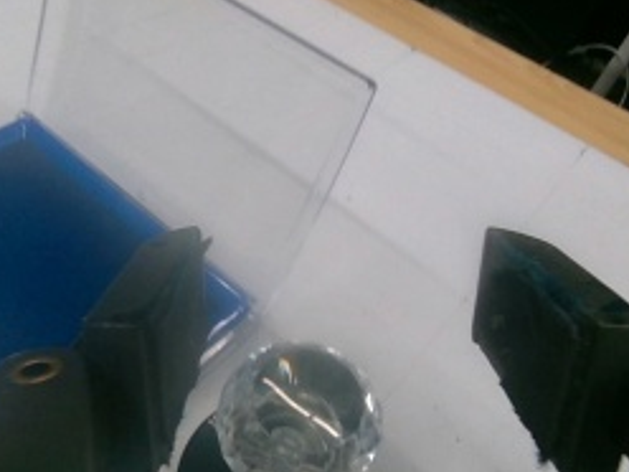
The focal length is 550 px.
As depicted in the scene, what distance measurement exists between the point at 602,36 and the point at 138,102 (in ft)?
5.486

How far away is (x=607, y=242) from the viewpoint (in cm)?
26.7

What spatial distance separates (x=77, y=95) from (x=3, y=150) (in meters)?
0.037

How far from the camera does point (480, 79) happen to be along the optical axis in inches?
14.92

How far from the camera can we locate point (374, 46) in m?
0.348

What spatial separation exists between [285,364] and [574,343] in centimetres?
6.0

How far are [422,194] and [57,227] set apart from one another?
161 millimetres

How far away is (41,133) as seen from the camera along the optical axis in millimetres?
224

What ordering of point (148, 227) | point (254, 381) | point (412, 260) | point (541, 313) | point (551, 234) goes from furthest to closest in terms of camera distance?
point (551, 234) → point (412, 260) → point (148, 227) → point (254, 381) → point (541, 313)

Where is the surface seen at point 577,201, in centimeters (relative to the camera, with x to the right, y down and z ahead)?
(13.3, -1.7, 28.3)

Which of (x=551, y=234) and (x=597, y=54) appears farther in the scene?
(x=597, y=54)

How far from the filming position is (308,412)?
0.369 feet

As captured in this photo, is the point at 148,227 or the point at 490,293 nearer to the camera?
the point at 490,293

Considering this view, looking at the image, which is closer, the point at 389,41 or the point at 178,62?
the point at 178,62

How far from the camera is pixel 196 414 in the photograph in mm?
175

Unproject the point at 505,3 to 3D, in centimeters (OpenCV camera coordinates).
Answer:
(60.1, -73.0, 177.1)

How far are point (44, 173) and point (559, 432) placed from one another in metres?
0.200

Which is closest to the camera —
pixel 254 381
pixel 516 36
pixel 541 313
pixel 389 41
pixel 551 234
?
pixel 541 313

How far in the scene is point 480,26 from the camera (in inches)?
73.66

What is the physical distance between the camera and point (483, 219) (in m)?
0.262

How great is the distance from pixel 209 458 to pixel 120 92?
139mm

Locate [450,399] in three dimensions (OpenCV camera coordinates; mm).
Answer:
(48, 59, 196)

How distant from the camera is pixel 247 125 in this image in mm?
183
